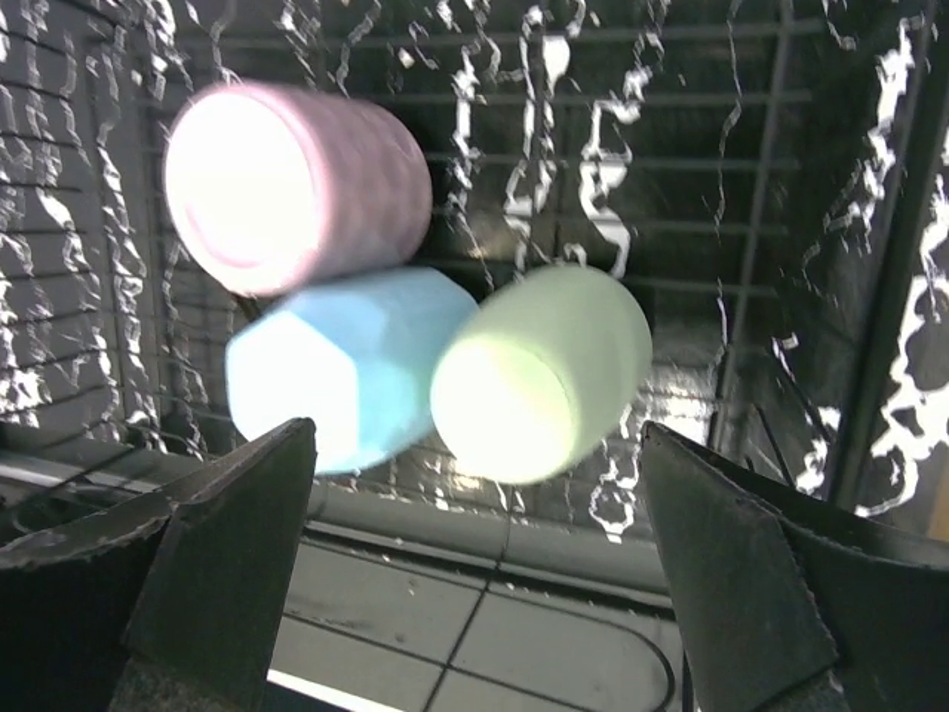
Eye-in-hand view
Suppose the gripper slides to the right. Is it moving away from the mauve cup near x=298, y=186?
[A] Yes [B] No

[A] Yes

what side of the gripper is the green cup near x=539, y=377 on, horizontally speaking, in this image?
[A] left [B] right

[B] right

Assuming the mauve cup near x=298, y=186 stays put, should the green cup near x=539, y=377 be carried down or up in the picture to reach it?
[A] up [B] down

[A] up

